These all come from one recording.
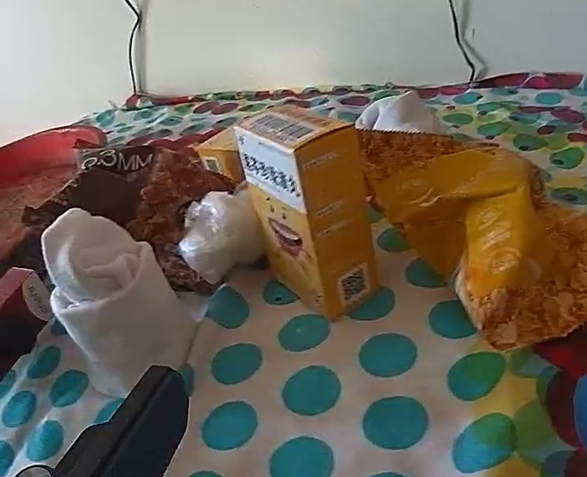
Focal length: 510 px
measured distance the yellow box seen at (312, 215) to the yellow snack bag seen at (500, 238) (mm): 73
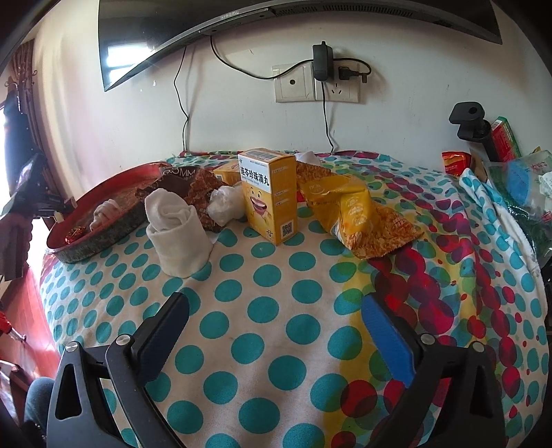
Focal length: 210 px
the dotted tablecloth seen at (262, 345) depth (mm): 133
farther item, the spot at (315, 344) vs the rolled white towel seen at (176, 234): rolled white towel seen at (176, 234)
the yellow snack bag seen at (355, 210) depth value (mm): 166
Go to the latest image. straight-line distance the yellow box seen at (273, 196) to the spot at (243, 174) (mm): 46
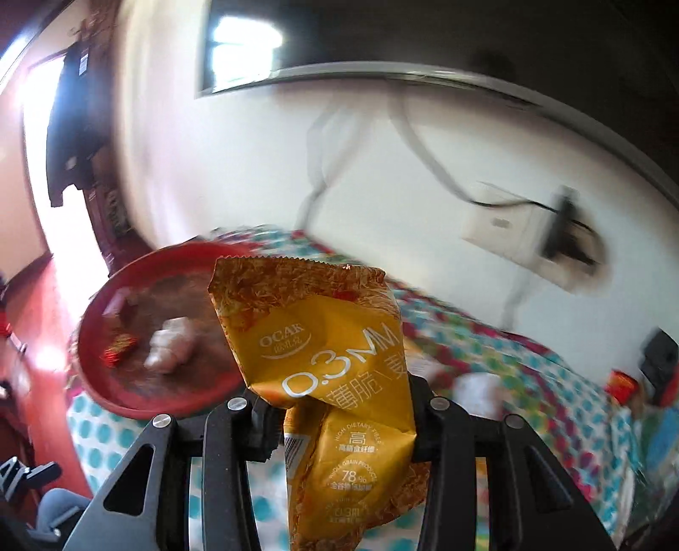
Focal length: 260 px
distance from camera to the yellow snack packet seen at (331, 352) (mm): 85
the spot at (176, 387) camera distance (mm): 240
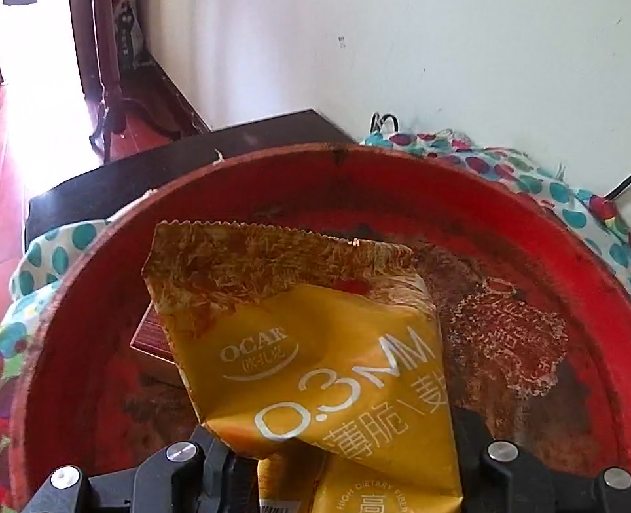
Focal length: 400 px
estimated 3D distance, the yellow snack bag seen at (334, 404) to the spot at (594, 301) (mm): 218
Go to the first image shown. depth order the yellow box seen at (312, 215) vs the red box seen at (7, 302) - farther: red box
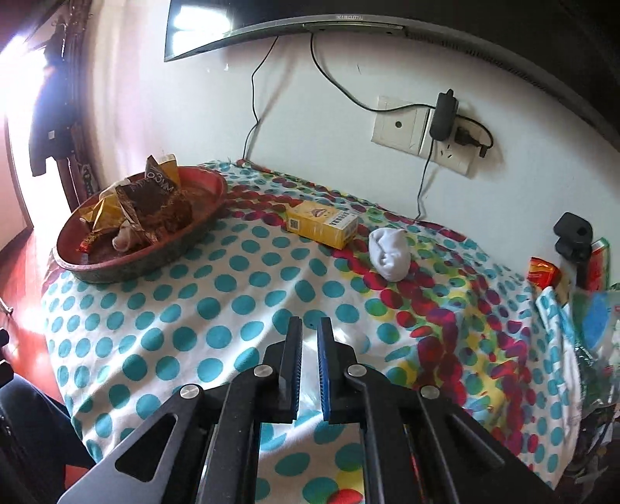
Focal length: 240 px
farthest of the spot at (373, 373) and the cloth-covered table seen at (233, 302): cloth-covered table seen at (233, 302)
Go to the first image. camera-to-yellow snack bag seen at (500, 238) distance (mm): 175
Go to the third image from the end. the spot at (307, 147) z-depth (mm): 410
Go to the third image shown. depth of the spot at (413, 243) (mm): 385
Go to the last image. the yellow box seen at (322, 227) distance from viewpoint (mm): 299
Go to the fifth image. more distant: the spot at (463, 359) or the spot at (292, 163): spot at (292, 163)
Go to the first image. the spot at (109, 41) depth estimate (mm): 593
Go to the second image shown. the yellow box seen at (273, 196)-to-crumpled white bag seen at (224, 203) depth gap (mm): 38
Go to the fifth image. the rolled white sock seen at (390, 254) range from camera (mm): 257
